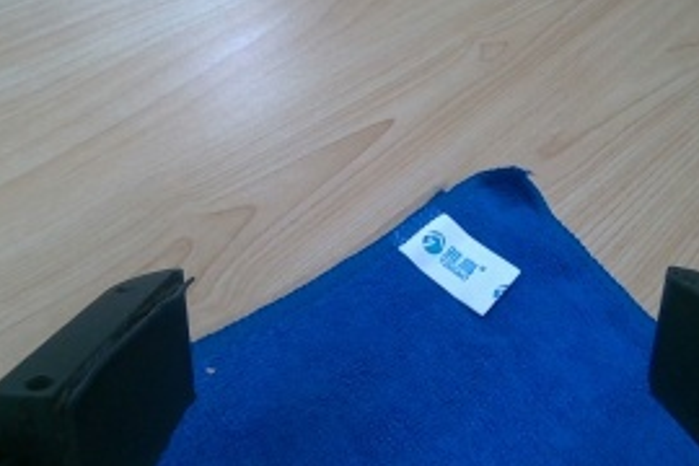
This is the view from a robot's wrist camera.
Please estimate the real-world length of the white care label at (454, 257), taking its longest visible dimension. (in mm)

33 millimeters

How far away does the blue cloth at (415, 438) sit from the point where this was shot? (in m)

0.160 meters

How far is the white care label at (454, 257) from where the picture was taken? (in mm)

187 millimeters

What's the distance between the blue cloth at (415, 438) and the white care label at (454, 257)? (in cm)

6.0 centimeters

